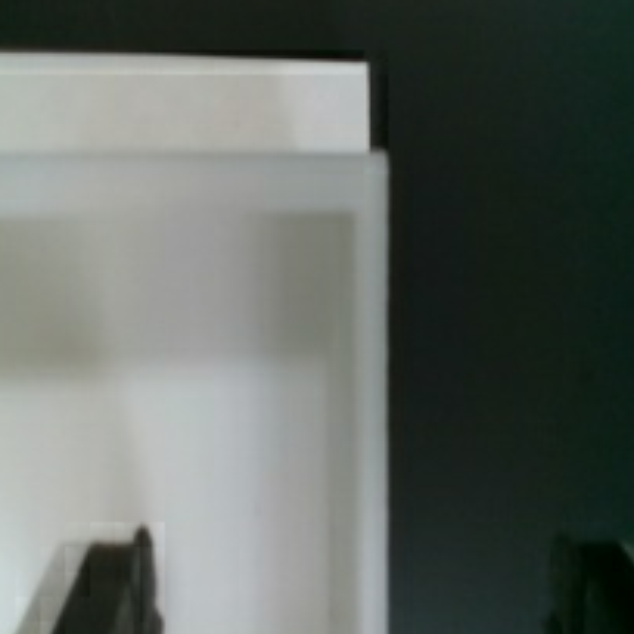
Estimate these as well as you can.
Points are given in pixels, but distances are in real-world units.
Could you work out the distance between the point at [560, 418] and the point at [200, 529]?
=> Approximately 146 millimetres.
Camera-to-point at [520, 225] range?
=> Approximately 194 millimetres.
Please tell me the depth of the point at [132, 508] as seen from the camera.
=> Approximately 177 millimetres.
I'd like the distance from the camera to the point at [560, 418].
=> Approximately 202 millimetres.
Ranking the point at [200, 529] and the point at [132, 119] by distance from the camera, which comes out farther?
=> The point at [200, 529].
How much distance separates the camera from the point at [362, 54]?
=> Approximately 181 millimetres.
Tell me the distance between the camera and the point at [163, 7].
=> Approximately 171 millimetres.
